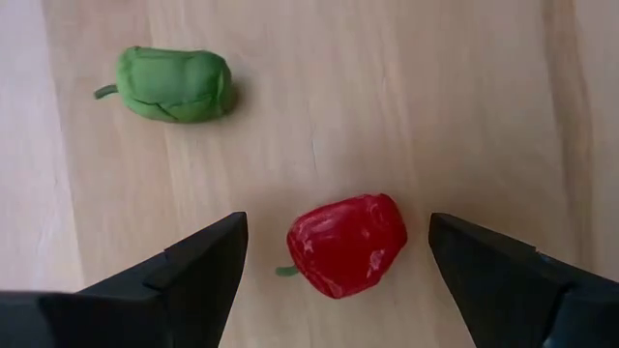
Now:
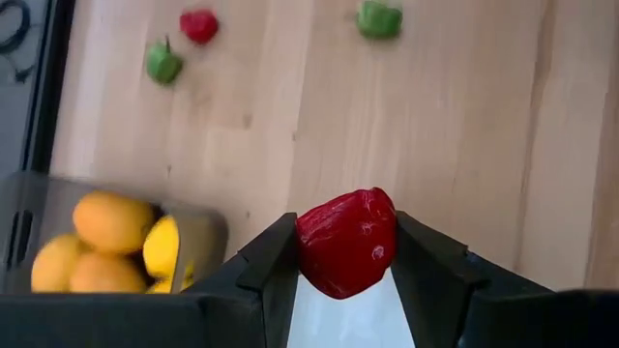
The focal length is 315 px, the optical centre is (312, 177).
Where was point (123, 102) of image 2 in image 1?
out of view
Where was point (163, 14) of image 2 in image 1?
out of view
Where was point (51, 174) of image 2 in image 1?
out of view
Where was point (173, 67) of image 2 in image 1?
out of view
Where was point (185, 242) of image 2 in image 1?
out of view
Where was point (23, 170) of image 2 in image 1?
out of view
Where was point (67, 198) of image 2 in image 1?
out of view
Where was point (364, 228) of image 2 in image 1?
moved
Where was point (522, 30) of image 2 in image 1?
[509, 25]
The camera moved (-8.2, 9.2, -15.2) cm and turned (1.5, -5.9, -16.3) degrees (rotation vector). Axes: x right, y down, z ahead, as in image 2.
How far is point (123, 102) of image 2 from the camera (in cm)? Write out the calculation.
In image 1: out of view, so can't triangulate
Depth ≈ 34.0 cm
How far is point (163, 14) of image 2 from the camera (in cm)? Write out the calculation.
In image 1: out of view, so can't triangulate
Depth ≈ 33.5 cm
